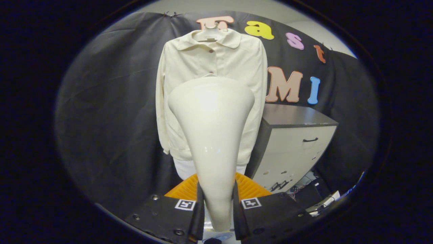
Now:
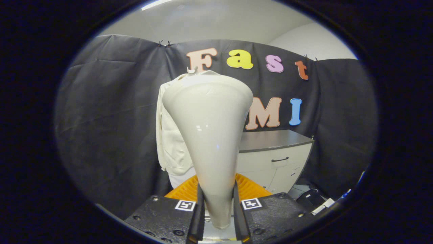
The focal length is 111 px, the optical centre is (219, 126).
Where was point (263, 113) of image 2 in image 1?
[284, 85]
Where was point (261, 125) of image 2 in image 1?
[281, 98]
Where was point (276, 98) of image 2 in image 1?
[298, 72]
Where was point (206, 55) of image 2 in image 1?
[220, 21]
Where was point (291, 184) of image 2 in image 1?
[307, 170]
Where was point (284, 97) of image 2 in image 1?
[305, 73]
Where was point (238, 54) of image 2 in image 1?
[257, 25]
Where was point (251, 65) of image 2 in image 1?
[272, 36]
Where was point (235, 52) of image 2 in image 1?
[254, 22]
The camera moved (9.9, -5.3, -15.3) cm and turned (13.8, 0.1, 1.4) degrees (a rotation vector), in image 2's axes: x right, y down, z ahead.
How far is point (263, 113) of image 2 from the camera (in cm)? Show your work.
Match in image 1: (284, 85)
Lens distortion: too large to triangulate
Depth by eye ≈ 88.4 cm
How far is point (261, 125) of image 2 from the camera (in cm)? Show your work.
Match in image 1: (281, 98)
Lens distortion: too large to triangulate
Depth by eye ≈ 91.6 cm
